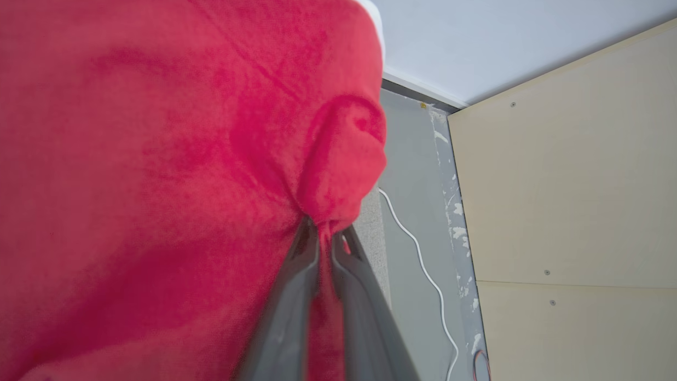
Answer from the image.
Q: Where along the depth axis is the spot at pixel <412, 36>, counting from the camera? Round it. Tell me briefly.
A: 58cm or so.
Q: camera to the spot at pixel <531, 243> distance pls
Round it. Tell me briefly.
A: Estimated at 67cm.
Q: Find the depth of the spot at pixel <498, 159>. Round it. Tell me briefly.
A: I'd estimate 80cm.
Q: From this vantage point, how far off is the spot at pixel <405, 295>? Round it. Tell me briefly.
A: Estimated at 67cm.
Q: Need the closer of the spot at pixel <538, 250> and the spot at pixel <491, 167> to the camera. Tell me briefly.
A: The closer one is the spot at pixel <538, 250>.
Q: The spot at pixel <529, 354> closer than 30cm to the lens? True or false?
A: False.
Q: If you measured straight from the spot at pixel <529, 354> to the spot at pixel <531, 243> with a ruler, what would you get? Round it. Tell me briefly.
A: Close to 30cm.
